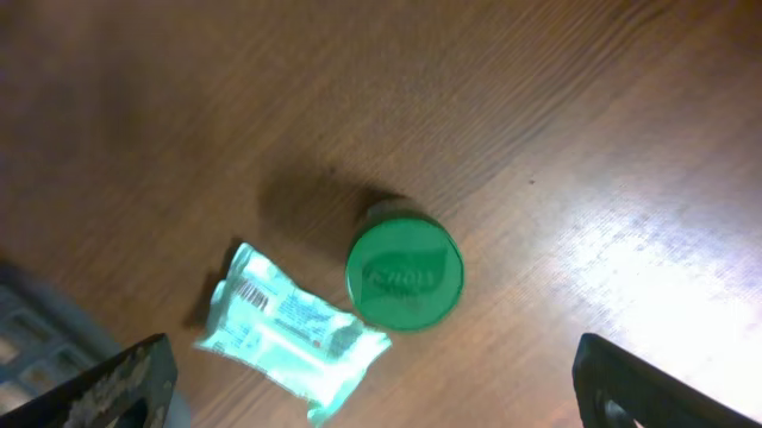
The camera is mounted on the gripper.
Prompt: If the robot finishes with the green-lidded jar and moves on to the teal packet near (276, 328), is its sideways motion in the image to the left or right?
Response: left

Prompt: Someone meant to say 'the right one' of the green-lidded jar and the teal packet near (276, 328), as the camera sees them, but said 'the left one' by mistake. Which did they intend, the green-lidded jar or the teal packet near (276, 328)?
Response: the green-lidded jar

